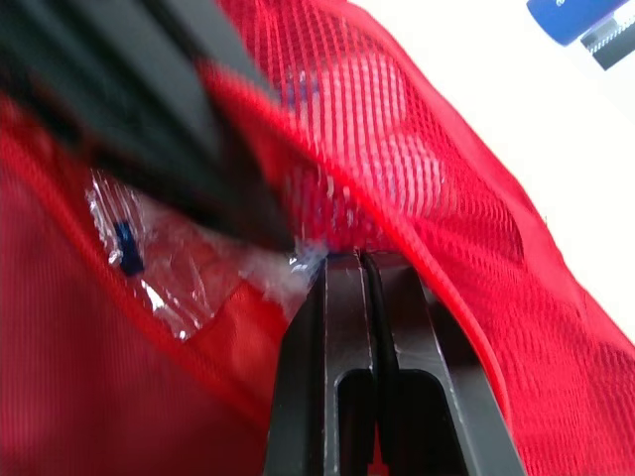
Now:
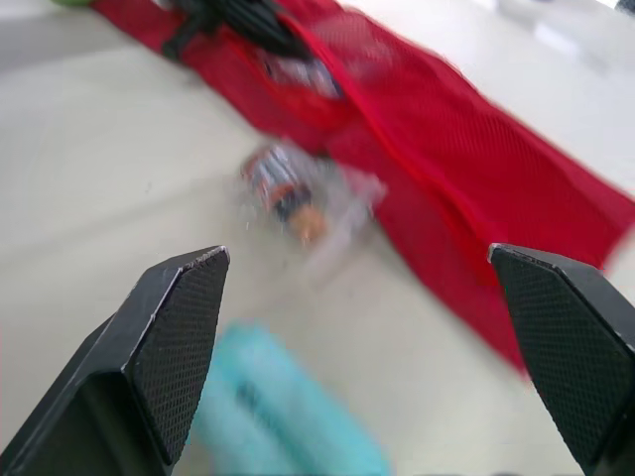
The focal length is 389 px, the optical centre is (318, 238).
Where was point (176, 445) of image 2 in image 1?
on the gripper
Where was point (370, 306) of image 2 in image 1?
out of view
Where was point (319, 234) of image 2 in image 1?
out of view
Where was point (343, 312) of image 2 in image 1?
out of view
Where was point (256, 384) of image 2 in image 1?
out of view
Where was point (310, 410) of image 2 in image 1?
out of view
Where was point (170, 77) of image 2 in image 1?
out of view
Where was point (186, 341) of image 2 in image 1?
on the gripper
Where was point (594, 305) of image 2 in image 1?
on the gripper
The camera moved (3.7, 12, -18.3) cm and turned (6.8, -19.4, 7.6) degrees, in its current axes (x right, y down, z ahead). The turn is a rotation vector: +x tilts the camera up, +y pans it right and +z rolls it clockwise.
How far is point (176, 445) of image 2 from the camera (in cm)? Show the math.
Same point in image 1: it moves with the camera, so can't triangulate
Estimated depth ≈ 6.8 cm
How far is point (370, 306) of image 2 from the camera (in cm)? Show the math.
Same point in image 1: out of view, so can't triangulate
Estimated depth ≈ 20.4 cm
